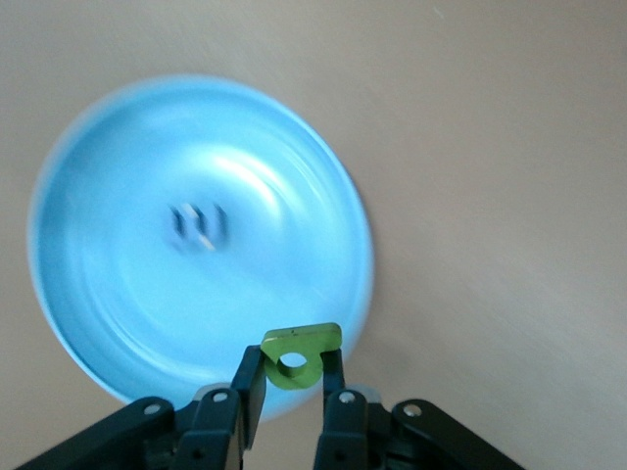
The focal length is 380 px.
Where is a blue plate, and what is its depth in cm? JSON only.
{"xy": [199, 224], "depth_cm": 22.7}
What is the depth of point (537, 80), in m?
0.212
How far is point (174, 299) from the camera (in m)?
0.238
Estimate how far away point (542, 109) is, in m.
0.214
